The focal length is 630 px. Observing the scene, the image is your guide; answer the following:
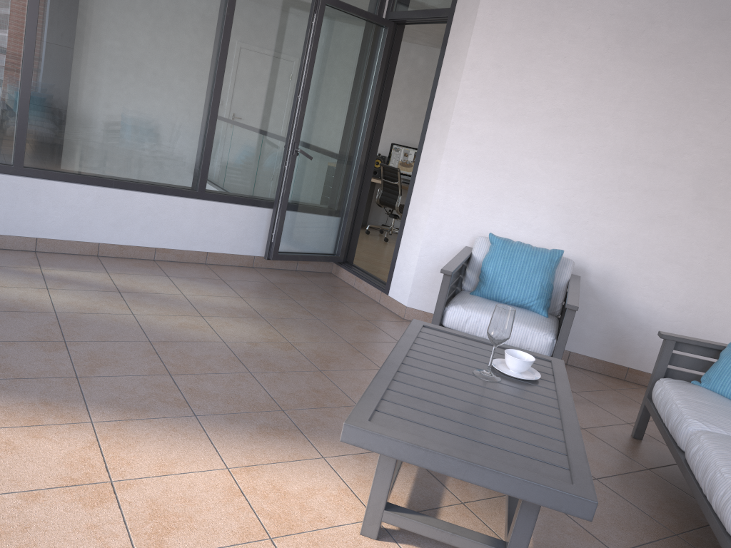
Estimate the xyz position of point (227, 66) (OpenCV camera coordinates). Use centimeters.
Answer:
(-102, -153, 469)

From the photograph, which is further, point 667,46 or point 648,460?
point 667,46

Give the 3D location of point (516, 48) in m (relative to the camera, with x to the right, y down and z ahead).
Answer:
(1.00, -1.50, 4.21)

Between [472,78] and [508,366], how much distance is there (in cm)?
245

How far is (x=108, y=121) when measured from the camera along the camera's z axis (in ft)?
14.4

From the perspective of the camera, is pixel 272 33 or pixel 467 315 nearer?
pixel 467 315

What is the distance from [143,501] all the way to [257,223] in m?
3.31

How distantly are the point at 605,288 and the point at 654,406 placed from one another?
1.24m

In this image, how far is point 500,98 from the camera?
14.1 ft

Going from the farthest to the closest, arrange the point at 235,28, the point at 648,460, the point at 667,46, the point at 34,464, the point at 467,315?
the point at 235,28 → the point at 667,46 → the point at 467,315 → the point at 648,460 → the point at 34,464

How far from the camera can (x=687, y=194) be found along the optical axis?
4114 millimetres

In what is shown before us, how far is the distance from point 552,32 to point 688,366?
89.5 inches

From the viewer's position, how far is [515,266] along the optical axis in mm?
3983

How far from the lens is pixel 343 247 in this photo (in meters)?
5.42

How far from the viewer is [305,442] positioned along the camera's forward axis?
260 centimetres

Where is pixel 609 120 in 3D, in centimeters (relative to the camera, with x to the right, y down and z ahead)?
(160, -101, 415)

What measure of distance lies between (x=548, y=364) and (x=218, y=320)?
6.51 feet

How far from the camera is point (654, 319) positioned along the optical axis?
14.1 ft

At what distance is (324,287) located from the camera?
5.10m

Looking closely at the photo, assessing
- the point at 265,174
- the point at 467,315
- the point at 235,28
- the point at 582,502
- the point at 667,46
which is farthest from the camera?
the point at 265,174

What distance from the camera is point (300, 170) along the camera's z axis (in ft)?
16.2

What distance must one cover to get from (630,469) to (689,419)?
0.44 metres

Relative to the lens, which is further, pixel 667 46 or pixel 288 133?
pixel 288 133
